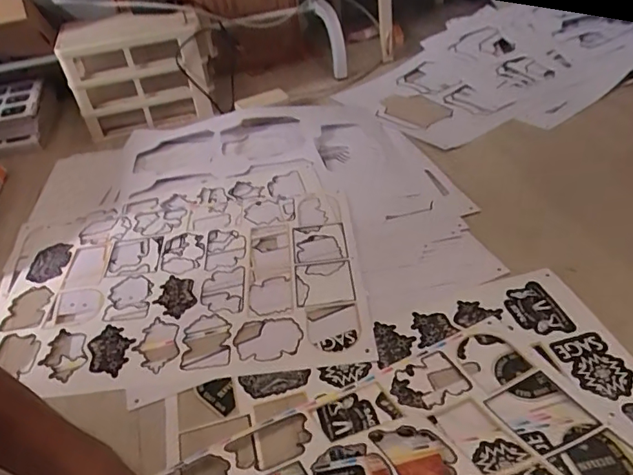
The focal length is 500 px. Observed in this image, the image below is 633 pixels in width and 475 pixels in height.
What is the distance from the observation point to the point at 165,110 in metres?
0.98

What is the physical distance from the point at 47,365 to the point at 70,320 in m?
0.07

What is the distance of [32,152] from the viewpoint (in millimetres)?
1016

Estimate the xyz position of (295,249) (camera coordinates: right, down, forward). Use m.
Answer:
(-0.029, 0.017, 0.689)

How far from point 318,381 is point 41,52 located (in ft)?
2.88

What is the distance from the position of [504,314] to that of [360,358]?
0.17m

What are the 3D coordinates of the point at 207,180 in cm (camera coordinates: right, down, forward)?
(-18.2, -9.4, 82.5)

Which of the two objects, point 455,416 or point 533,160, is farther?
point 533,160

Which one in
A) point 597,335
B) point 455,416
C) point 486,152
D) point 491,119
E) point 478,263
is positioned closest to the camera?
point 455,416

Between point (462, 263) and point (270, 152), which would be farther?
point (270, 152)

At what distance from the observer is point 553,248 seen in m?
0.96

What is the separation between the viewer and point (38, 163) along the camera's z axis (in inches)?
40.30

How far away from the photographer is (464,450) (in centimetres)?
43.9

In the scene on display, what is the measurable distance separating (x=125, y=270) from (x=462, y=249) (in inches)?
18.04

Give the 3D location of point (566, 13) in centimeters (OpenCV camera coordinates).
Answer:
(44.9, -40.2, 90.8)

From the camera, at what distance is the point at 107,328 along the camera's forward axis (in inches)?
23.86

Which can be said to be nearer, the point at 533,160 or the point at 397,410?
the point at 397,410

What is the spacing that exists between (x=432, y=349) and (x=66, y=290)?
0.48m

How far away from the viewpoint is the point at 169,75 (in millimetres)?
938

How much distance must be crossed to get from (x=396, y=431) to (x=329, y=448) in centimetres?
6.9

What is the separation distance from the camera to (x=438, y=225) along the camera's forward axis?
70.0cm

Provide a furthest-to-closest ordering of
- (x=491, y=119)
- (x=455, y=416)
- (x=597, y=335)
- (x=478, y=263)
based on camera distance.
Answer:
1. (x=491, y=119)
2. (x=478, y=263)
3. (x=597, y=335)
4. (x=455, y=416)

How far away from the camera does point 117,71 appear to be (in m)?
0.93
